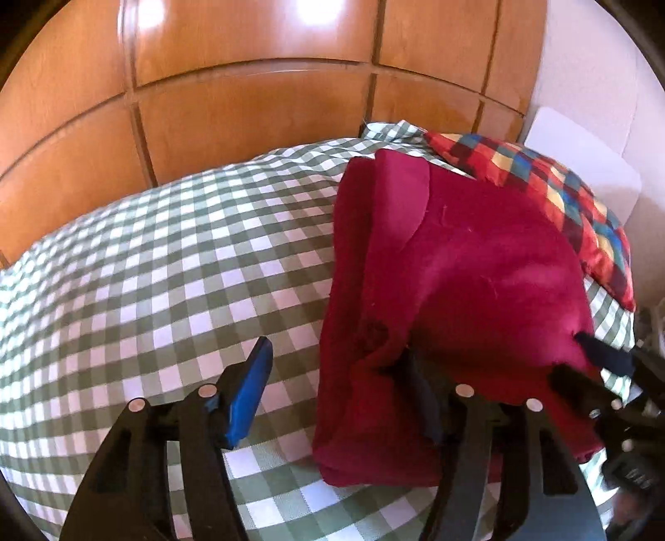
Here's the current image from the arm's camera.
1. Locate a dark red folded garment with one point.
(x=477, y=271)
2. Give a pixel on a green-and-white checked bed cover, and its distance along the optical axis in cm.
(x=166, y=271), 17.0 cm
